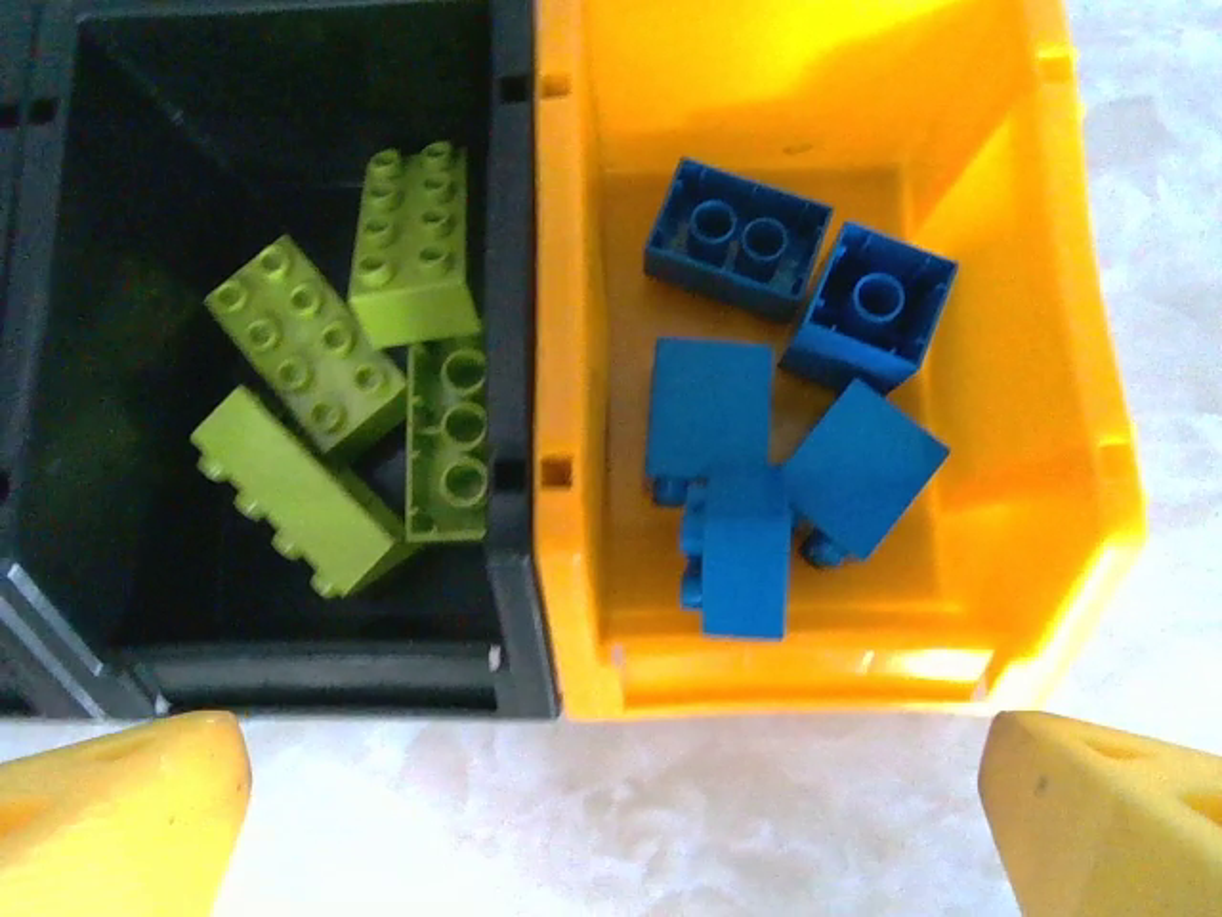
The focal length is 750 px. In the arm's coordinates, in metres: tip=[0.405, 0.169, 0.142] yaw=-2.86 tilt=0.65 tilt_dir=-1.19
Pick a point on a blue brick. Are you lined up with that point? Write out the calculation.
Blue brick: at (711, 396)
Going straight down, the gripper lands at: (642, 684)
Error right in the image ≈ 0.019 m
Error up in the image ≈ 0.073 m
Image right, in the arm's axes = (cos(yaw), sin(yaw)) = (cos(-2.86), sin(-2.86)) = (-0.961, -0.278)
Image up, in the arm's axes = (-sin(yaw), cos(yaw)) = (0.278, -0.961)
Move = error right × image right + error up × image up = 0.019 × (-0.961, -0.278) + 0.073 × (0.278, -0.961) = (0.002, -0.075) m
Goal = tip + move = (0.405, 0.169) + (0.002, -0.075) = (0.407, 0.094) m
Length of the move = √(0.002² + (-0.075)²) = 0.075 m
Lined up (within 0.02 m)? 0.075 ≥ 0.02, so no
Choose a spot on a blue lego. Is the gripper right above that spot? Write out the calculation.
Blue lego: at (736, 239)
Going straight down, the gripper lands at: (642, 684)
Error right in the image ≈ 0.029 m
Error up in the image ≈ 0.130 m
Image right, in the arm's axes = (cos(yaw), sin(yaw)) = (cos(-2.86), sin(-2.86)) = (-0.961, -0.278)
Image up, in the arm's axes = (-sin(yaw), cos(yaw)) = (0.278, -0.961)
Move = error right × image right + error up × image up = 0.029 × (-0.961, -0.278) + 0.130 × (0.278, -0.961) = (0.008, -0.133) m
Goal = tip + move = (0.405, 0.169) + (0.008, -0.133) = (0.413, 0.036) m
Length of the move = √(0.008² + (-0.133)²) = 0.133 m
Lined up (within 0.02 m)? 0.133 ≥ 0.02, so no
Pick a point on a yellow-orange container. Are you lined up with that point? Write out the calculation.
Yellow-orange container: at (927, 115)
Going straight down, the gripper lands at: (642, 684)
Error right in the image ≈ 0.084 m
Error up in the image ≈ 0.158 m
Image right, in the arm's axes = (cos(yaw), sin(yaw)) = (cos(-2.86), sin(-2.86)) = (-0.961, -0.278)
Image up, in the arm's axes = (-sin(yaw), cos(yaw)) = (0.278, -0.961)
Move = error right × image right + error up × image up = 0.084 × (-0.961, -0.278) + 0.158 × (0.278, -0.961) = (-0.037, -0.175) m
Goal = tip + move = (0.405, 0.169) + (-0.037, -0.175) = (0.368, -0.006) m
Length of the move = √((-0.037)² + (-0.175)²) = 0.179 m
Lined up (within 0.02 m)? 0.179 ≥ 0.02, so no
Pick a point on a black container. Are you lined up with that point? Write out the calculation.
Black container: at (201, 132)
Going straight down, the gripper lands at: (642, 684)
Error right in the image ≈ -0.128 m
Error up in the image ≈ 0.157 m
Image right, in the arm's axes = (cos(yaw), sin(yaw)) = (cos(-2.86), sin(-2.86)) = (-0.961, -0.278)
Image up, in the arm's axes = (-sin(yaw), cos(yaw)) = (0.278, -0.961)
Move = error right × image right + error up × image up = -0.128 × (-0.961, -0.278) + 0.157 × (0.278, -0.961) = (0.167, -0.115) m
Goal = tip + move = (0.405, 0.169) + (0.167, -0.115) = (0.572, 0.054) m
Length of the move = √(0.167² + (-0.115)²) = 0.203 m
Lined up (within 0.02 m)? 0.203 ≥ 0.02, so no
